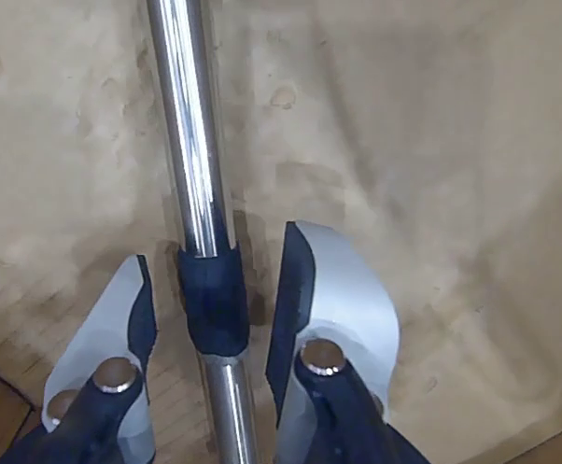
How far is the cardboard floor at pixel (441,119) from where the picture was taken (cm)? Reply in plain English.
The cardboard floor at pixel (441,119) is at a depth of 15.4 cm.
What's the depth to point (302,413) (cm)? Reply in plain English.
The camera depth at point (302,413) is 8.5 cm.
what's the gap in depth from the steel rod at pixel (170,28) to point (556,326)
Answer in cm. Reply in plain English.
The depth of point (556,326) exceeds that of the steel rod at pixel (170,28) by 8.7 cm.
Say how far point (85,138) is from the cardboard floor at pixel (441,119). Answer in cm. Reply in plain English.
Measured in 3D, the distance from point (85,138) to the cardboard floor at pixel (441,119) is 11.8 cm.
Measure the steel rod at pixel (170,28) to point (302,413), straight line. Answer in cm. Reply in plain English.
Straight-line distance, the steel rod at pixel (170,28) to point (302,413): 9.0 cm.
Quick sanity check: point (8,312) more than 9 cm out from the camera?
yes
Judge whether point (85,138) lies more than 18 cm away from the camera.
no
